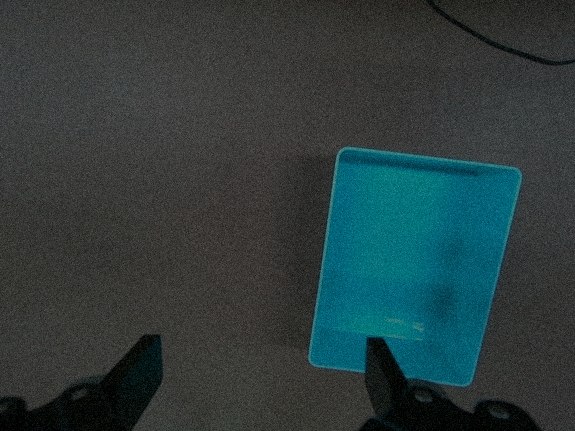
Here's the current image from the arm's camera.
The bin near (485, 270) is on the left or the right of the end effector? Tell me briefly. Right for the bin near (485, 270).
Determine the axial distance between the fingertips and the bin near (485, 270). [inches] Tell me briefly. About 11.5 inches.
